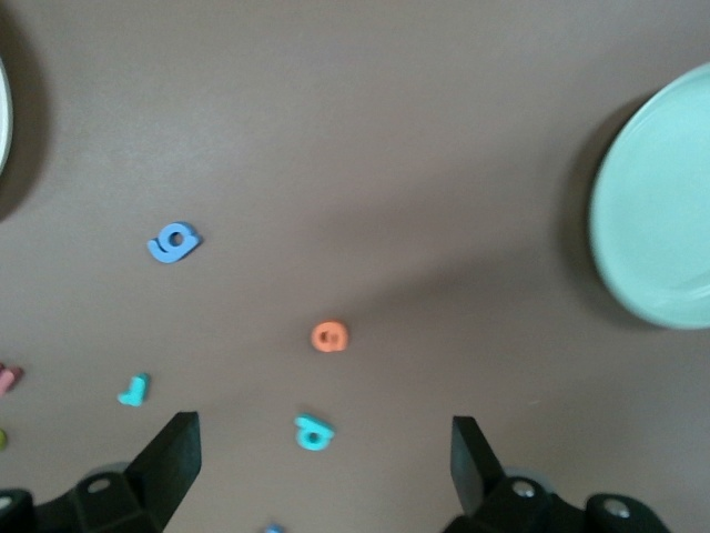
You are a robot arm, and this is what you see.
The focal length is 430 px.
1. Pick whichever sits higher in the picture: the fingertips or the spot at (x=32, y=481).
The fingertips are higher in the picture.
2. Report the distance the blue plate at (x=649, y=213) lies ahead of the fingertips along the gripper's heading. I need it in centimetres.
The blue plate at (x=649, y=213) is 18.2 cm ahead.
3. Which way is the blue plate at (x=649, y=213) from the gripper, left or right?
Easy: right.
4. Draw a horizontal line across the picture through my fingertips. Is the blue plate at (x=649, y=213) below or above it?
The blue plate at (x=649, y=213) appears above the fingertips in the picture.
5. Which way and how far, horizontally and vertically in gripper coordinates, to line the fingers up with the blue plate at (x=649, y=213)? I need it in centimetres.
It's 24.4 cm to the right and 8.2 cm up.
